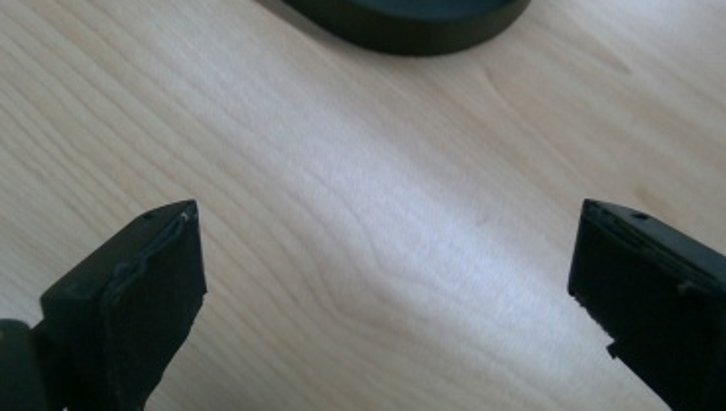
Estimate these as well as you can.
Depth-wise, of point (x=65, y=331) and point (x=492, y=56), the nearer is point (x=65, y=331).
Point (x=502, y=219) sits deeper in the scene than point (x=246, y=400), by 27 millimeters.
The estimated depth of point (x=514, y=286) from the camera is 189 millimeters.
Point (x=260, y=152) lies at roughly 193 millimeters from the camera.
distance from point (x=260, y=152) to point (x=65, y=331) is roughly 140 millimeters
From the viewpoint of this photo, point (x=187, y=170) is 188 millimeters away.
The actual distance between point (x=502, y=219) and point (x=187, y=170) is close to 144 millimeters.
